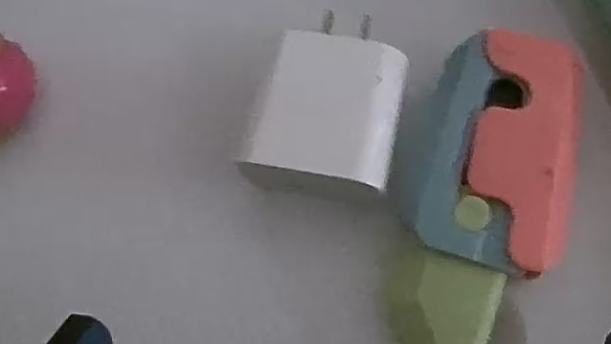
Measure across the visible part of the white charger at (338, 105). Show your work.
Real size ≈ 3.8 cm
Endpoints: (261, 91), (398, 117)
Apparent size = sqrt((398 - 261)^2 + (117 - 91)^2) = 139 px
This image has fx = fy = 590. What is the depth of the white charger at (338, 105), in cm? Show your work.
Distance = focal length * real size / apparent size = 590 * 3.8 / 139 = 16.1 cm
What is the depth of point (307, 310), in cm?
16.6
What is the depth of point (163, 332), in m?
0.166
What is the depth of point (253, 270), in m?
0.171
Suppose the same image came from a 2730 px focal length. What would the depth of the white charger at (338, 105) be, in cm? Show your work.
Distance = focal length * real size / apparent size = 2730 * 3.8 / 139 = 74.6 cm
